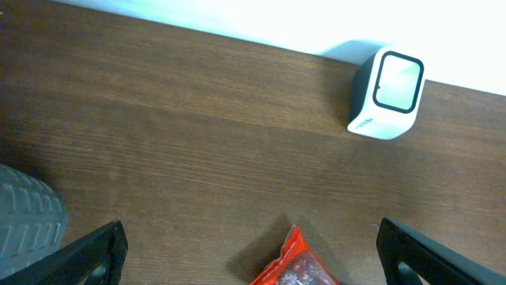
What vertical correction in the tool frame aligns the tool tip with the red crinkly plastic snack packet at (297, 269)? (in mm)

218mm down

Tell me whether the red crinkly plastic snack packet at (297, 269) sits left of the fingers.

no

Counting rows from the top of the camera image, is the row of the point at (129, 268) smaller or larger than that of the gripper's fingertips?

larger

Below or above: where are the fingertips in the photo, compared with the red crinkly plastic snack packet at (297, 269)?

above

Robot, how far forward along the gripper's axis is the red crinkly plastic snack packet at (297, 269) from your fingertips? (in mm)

153mm

